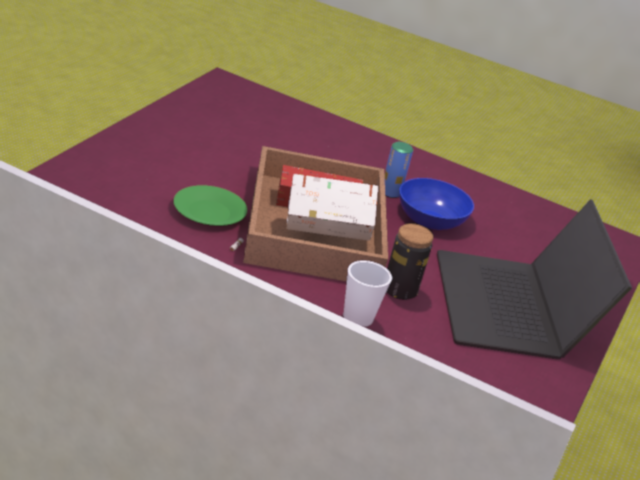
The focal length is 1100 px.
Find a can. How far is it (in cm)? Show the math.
Location: (397, 168)
Edge pixels: (389, 196), (404, 142)
Span in pixels = √((404 - 389)² + (196 - 142)²) = 56 px
Real span ≈ 13.9 cm
Depth = focal length · real span / span in pixels = 1100 · 13.9 / 56 = 273.0 cm
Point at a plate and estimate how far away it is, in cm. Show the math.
Location: (210, 205)
Edge pixels: (175, 205), (245, 205)
Span in pixels = 245 - 175 = 70 px
Real span ≈ 16.1 cm
Depth = focal length · real span / span in pixels = 1100 · 16.1 / 70 = 253.0 cm
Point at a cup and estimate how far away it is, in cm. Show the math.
Location: (365, 291)
Edge pixels: (347, 285), (381, 300)
Span in pixels = √((381 - 347)² + (300 - 285)²) = 37 px
Real span ≈ 7.4 cm
Depth = focal length · real span / span in pixels = 1100 · 7.4 / 37 = 220.0 cm
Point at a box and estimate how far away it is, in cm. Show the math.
Location: (332, 207)
Edge pixels: (290, 201), (375, 213)
Span in pixels = √((375 - 290)² + (213 - 201)²) = 86 px
Real span ≈ 18.7 cm
Depth = focal length · real span / span in pixels = 1100 · 18.7 / 86 = 239.2 cm
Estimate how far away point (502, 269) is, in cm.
252.3
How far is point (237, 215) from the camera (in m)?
2.492
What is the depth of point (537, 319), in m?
2.379
